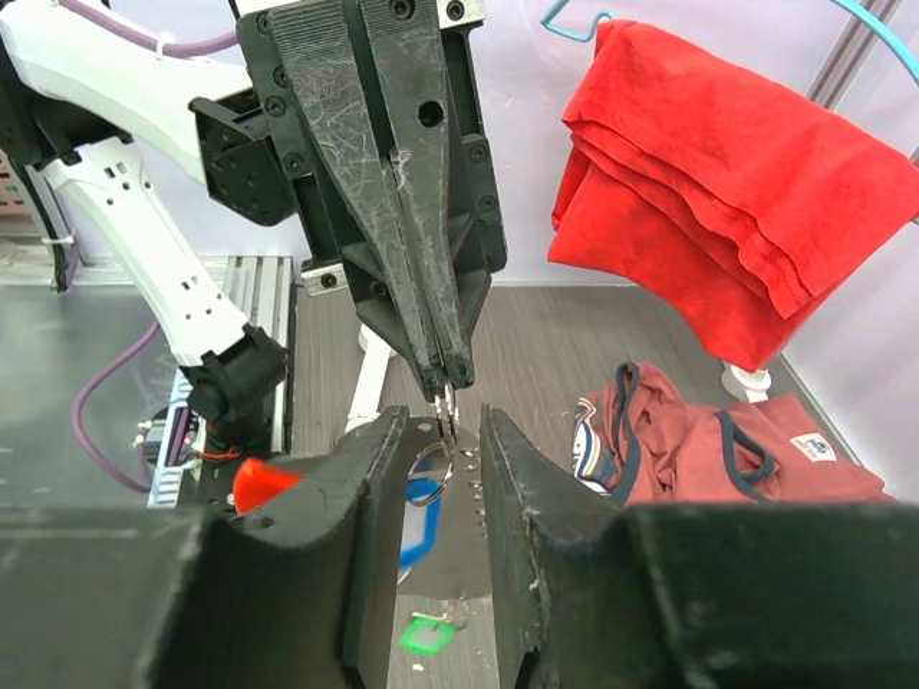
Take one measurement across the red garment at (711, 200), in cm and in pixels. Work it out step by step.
Physical size ≈ 30.2 cm
Opposite edges: (564, 121), (849, 275)
Size in pixels = sqrt((849 - 564)^2 + (275 - 121)^2) = 324 px
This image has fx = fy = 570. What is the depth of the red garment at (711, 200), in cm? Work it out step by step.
Depth = focal length * physical size / size in pixels = 570 * 30.2 / 324 = 53.1 cm
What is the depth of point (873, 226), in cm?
46.7
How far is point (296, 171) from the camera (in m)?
0.19
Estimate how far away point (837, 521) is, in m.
0.03
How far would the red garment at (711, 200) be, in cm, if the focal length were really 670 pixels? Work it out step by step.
Depth = focal length * physical size / size in pixels = 670 * 30.2 / 324 = 62.5 cm
